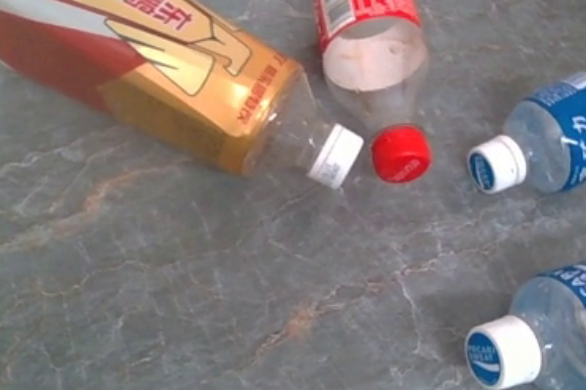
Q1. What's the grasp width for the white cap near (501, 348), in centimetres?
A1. 3.3 cm.

